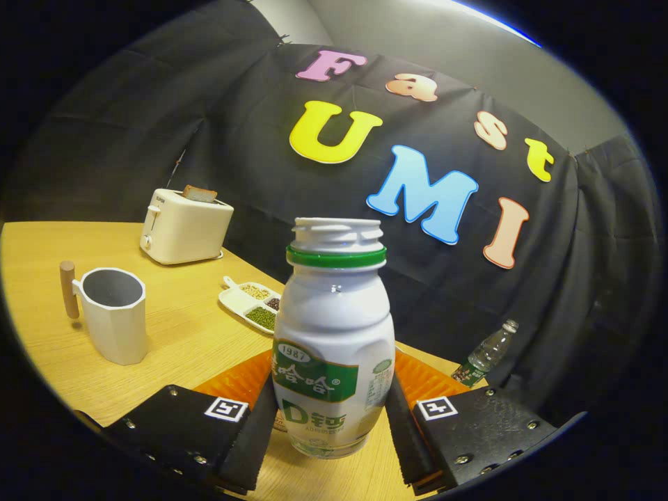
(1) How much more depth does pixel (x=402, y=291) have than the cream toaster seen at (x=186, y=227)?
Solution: around 31.7 cm
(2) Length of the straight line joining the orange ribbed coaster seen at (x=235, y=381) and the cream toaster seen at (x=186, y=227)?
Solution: around 45.7 cm
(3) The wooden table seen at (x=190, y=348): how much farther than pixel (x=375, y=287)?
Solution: around 15.3 cm
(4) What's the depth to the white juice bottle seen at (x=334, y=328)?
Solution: around 7.7 cm
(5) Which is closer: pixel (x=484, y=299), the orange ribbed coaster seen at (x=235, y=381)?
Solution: the orange ribbed coaster seen at (x=235, y=381)
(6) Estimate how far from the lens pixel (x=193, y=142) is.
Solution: around 93.2 cm
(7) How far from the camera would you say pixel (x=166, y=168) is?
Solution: around 92.4 cm
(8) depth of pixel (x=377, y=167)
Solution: around 76.5 cm
